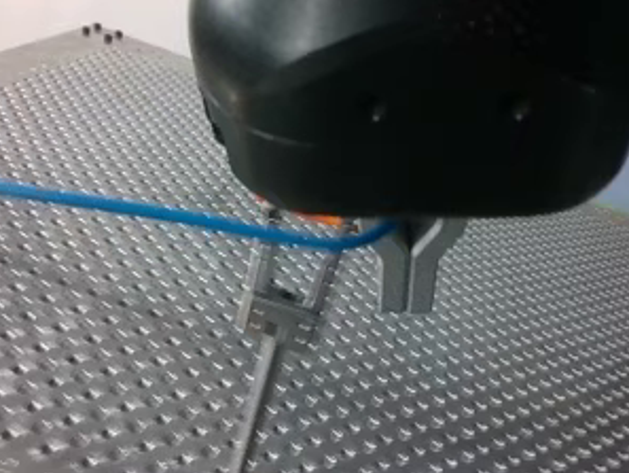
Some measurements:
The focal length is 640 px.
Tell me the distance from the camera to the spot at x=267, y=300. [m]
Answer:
I'd say 0.253 metres.
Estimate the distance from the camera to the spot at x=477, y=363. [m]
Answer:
0.466 metres from the camera.
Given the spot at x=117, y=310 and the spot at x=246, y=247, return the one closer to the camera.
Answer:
That's the spot at x=117, y=310.
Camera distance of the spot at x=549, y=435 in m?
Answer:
0.416 metres, roughly.
